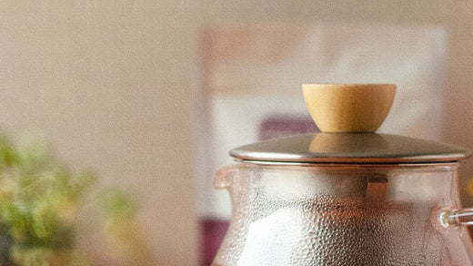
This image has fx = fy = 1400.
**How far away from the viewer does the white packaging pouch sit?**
919 mm

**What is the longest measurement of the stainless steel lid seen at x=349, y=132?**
88 mm

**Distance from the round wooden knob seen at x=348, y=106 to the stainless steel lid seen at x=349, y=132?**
10 mm

